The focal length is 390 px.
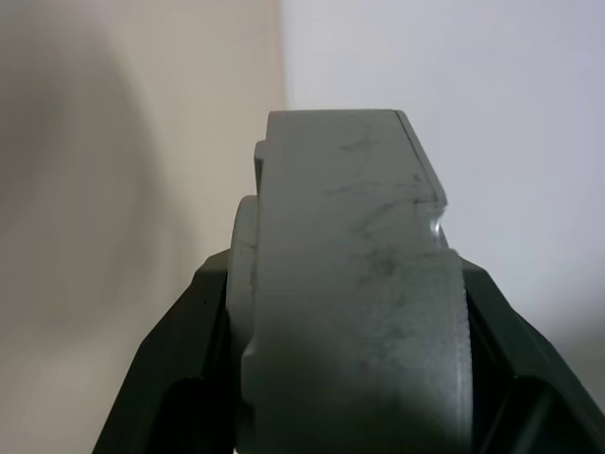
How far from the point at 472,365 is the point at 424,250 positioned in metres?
0.020

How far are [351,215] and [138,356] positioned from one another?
0.043 m

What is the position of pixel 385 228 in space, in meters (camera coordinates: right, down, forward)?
(0.014, 0.000, 0.068)

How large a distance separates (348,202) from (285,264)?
1.7 centimetres

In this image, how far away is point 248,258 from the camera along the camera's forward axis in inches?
2.76

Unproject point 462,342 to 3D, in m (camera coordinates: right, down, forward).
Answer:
(0.025, 0.018, 0.061)

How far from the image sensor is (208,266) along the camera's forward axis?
7.8cm

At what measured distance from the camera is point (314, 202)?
0.232 ft

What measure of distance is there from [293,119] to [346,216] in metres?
0.032

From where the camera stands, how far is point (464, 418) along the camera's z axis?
5.8 centimetres

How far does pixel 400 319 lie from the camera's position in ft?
0.200

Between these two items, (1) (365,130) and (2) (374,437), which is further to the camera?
(1) (365,130)

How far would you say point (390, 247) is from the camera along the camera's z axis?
6.6cm

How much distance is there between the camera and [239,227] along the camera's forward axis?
7.6 centimetres

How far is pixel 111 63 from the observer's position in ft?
0.527

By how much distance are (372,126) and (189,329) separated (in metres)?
0.057

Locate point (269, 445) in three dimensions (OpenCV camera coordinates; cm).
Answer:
(-0.5, 3.4, 6.0)

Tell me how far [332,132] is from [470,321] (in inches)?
1.86

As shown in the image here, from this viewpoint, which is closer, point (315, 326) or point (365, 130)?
point (315, 326)

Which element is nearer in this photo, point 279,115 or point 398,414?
point 398,414

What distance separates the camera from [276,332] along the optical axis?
0.060 m
